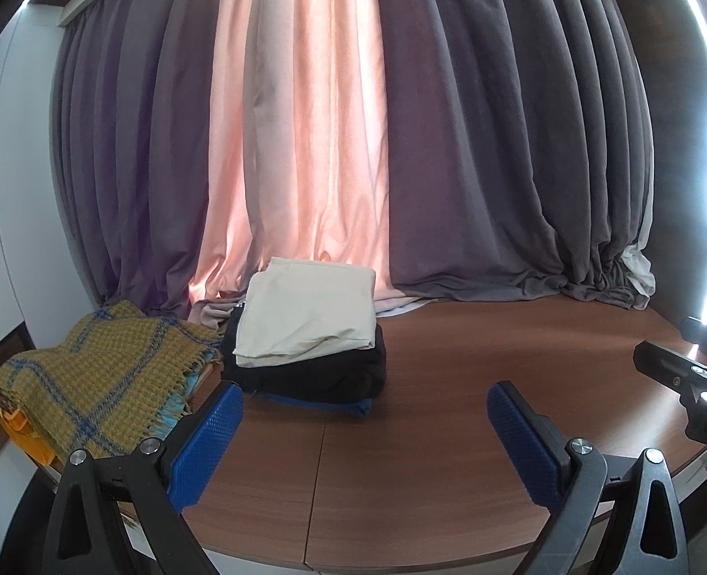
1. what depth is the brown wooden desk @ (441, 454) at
14.8 inches
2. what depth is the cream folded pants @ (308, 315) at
17.3 inches
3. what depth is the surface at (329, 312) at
17.2 inches
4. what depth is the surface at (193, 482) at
2.6 inches
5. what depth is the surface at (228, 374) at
18.8 inches
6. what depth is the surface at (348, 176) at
22.5 inches
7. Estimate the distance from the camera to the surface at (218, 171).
22.6 inches
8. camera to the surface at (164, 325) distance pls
25.4 inches
